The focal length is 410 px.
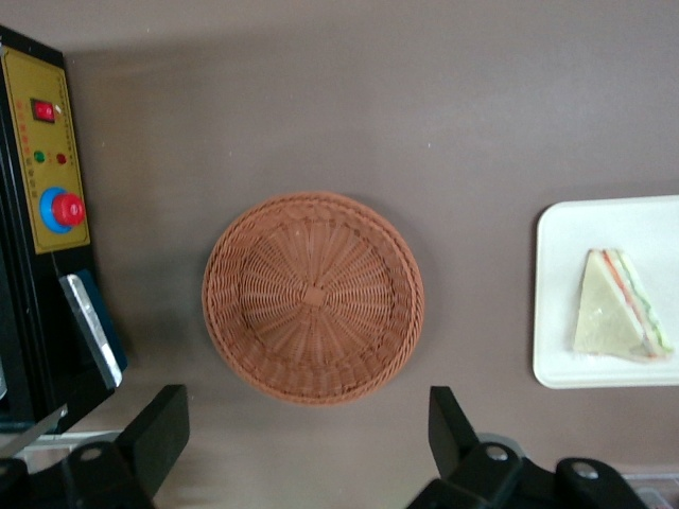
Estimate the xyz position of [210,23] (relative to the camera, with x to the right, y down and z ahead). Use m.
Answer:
(-0.170, -0.305, 0.527)

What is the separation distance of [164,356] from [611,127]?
0.700 meters

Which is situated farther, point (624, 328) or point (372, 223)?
point (624, 328)

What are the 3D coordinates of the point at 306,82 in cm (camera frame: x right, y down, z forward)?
(-4.7, -23.1, 53.3)

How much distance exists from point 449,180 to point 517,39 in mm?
188

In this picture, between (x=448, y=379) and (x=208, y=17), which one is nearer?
(x=208, y=17)

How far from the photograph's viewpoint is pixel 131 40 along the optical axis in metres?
0.538

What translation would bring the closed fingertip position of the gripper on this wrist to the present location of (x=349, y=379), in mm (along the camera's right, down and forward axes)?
(22, 114, 410)

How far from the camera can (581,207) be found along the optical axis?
53.8cm

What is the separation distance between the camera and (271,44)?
20.75 inches

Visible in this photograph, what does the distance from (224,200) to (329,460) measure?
432mm

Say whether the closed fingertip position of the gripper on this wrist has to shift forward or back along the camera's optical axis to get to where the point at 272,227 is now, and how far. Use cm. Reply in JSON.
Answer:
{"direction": "forward", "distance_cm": 39.1}

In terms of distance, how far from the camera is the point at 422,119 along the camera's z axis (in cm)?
53.2

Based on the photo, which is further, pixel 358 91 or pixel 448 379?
pixel 448 379

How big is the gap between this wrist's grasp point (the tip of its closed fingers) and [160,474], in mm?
59

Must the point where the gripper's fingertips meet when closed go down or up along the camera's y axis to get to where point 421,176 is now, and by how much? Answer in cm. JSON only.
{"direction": "up", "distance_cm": 16.4}

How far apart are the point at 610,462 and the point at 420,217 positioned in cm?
47.2

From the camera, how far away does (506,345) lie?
0.588 meters

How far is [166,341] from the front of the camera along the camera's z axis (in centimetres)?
62.4

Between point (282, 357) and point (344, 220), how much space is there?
0.222m

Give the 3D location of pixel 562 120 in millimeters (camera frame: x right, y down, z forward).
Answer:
(281, -178, 521)

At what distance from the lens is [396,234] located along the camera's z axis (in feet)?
1.667

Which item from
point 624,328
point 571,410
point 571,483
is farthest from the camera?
point 571,410

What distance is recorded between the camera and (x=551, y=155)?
1.740 feet

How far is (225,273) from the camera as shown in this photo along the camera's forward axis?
0.554 metres

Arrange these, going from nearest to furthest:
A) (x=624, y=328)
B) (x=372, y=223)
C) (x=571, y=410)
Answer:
1. (x=372, y=223)
2. (x=624, y=328)
3. (x=571, y=410)

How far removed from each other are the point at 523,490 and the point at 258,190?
1.699 ft
